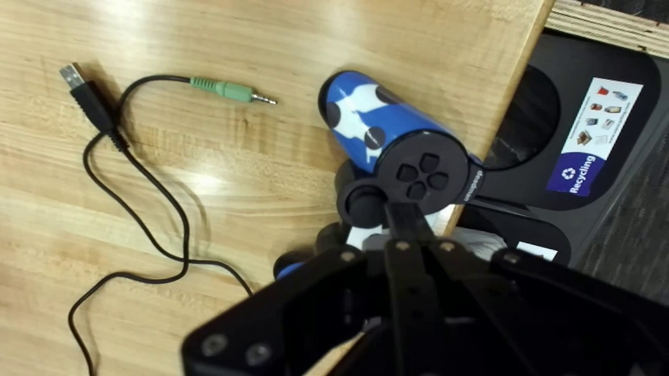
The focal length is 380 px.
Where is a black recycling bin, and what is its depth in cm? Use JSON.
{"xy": [611, 156], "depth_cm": 67.5}
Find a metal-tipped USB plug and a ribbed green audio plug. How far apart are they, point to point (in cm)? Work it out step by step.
Metal-tipped USB plug: pixel (96, 106), depth: about 23.2 cm
Ribbed green audio plug: pixel (230, 91), depth: about 22.0 cm
Gap in the image plane: about 8.4 cm
Depth gap = 23.2 - 22.0 = 1.2 cm
Straight-line distance = sqrt(gap in the image plane^2 + depth gap^2) = sqrt(8.4^2 + 1.2^2) = 8.5 cm
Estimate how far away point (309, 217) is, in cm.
26.0
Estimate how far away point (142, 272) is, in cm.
30.3
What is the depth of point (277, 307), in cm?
9.5
